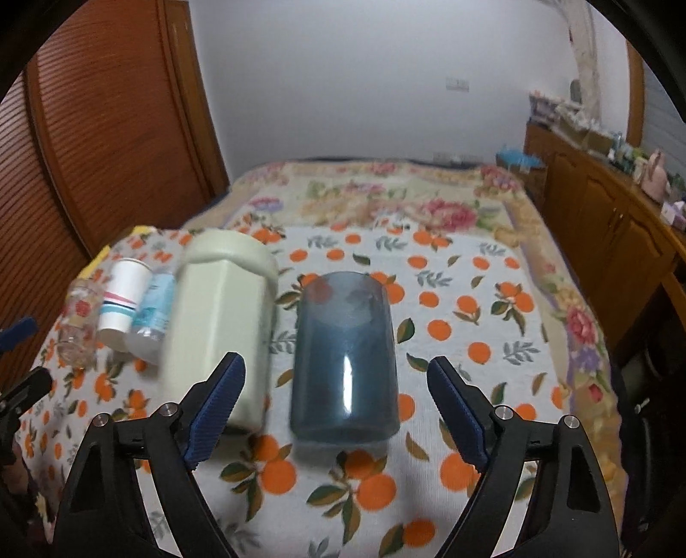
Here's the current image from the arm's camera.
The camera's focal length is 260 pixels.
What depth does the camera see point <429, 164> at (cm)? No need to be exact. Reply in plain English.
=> Along the camera's viewing axis, point <429, 164> is 117 centimetres out.
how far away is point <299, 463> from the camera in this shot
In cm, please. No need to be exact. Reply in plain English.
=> The distance from the camera to point <299, 463> is 15 centimetres.
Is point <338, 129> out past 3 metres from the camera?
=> no
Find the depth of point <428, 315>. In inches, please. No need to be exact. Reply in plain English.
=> The estimated depth of point <428, 315> from the camera is 9 inches.
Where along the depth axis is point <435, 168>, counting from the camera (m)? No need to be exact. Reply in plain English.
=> Point <435, 168> lies at roughly 1.12 metres from the camera.
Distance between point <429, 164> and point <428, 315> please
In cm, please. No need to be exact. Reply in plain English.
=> Taking depth into account, point <429, 164> and point <428, 315> are 120 centimetres apart.
